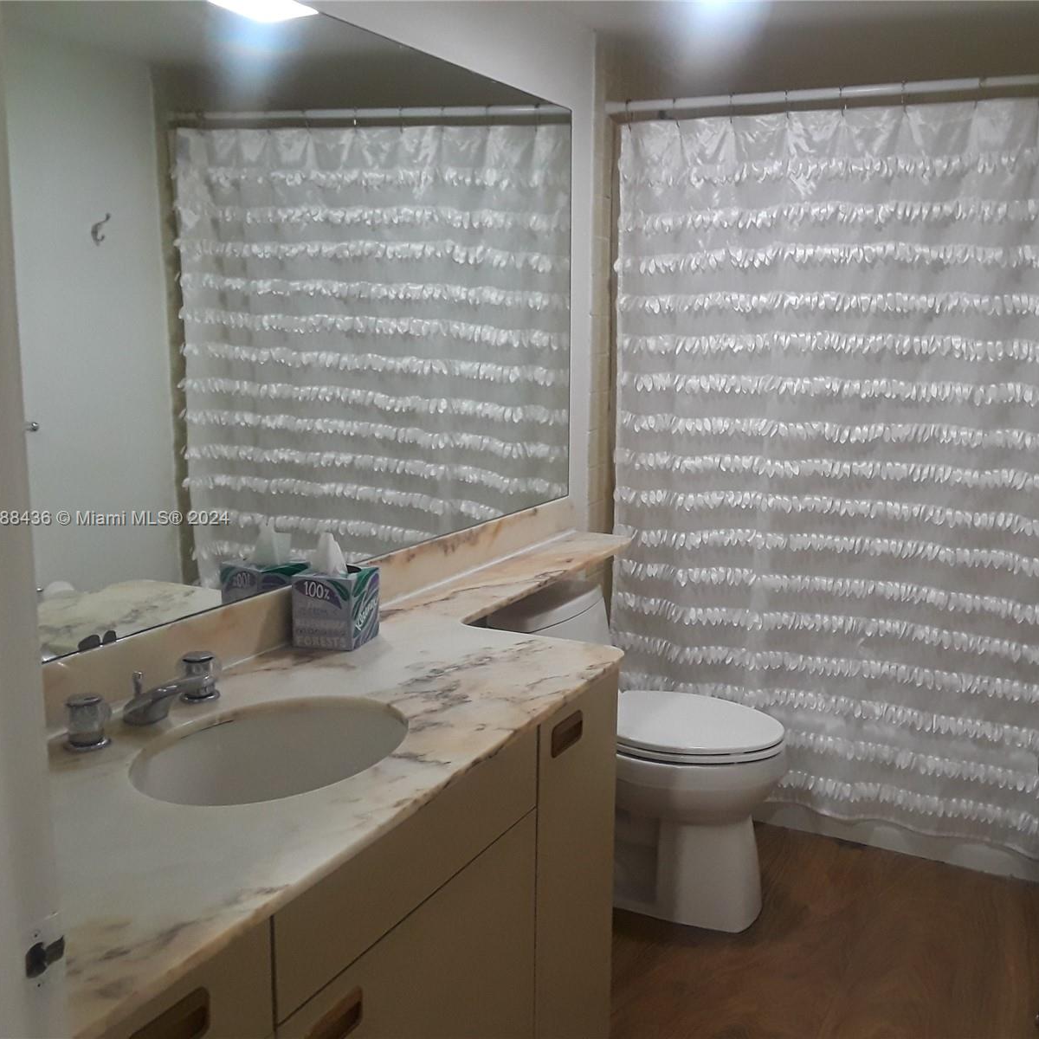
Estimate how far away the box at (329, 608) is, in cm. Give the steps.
Edge pixels: (290, 608), (380, 608)
Real size ≈ 15.6 cm
Size in the image = 380 - 290 = 90 px
Focal length ≈ 1120 px
Depth = focal length × real size / size in the image = 1120 × 15.6 / 90 = 194.1 cm
